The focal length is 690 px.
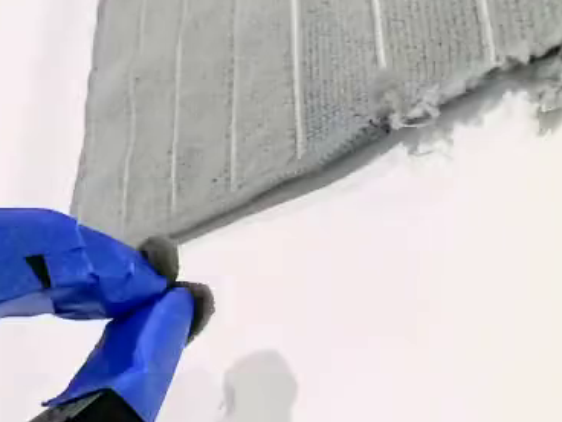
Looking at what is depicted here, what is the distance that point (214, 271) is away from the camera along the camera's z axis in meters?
0.182

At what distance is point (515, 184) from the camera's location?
133 millimetres

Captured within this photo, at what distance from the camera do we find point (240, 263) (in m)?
0.176

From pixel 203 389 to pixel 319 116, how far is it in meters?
0.073

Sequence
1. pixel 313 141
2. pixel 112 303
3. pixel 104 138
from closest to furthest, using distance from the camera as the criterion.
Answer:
pixel 112 303 → pixel 313 141 → pixel 104 138

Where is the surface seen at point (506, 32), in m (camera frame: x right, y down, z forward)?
(0.044, -0.035, 0.140)

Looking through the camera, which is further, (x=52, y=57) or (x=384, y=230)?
(x=52, y=57)

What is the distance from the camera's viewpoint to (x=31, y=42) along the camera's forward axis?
0.325m

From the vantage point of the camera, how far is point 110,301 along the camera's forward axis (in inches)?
4.40

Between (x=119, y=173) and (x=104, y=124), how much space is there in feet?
0.096

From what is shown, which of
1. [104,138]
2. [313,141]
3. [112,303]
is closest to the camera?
[112,303]

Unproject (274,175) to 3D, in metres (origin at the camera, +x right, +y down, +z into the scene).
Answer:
(-0.002, -0.009, 0.172)

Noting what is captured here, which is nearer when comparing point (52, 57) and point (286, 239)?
point (286, 239)

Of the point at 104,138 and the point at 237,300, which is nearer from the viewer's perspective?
the point at 237,300

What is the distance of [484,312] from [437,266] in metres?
0.014

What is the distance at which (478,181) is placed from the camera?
139 millimetres

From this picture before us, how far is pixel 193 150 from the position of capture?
20.3cm

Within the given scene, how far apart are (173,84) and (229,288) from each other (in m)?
0.081

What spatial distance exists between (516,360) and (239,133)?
0.099m

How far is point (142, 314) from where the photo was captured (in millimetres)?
120

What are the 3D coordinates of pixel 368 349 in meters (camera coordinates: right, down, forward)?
(0.018, 0.028, 0.142)

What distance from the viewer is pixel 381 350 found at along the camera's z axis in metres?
0.140

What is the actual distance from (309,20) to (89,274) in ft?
0.357
